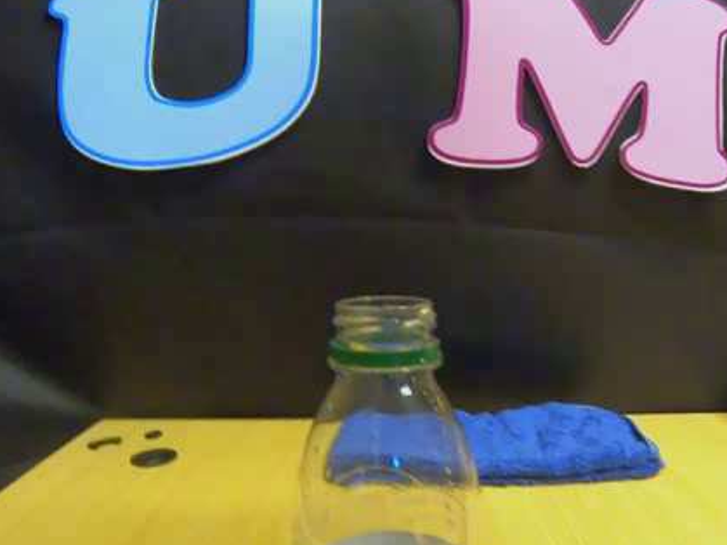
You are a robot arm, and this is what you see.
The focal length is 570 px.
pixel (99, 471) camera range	0.486 m.
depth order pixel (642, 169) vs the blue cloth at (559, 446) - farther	Pixel (642, 169).
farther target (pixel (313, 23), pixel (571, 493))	Pixel (313, 23).
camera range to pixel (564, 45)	0.525 m.
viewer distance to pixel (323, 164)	0.556 m.
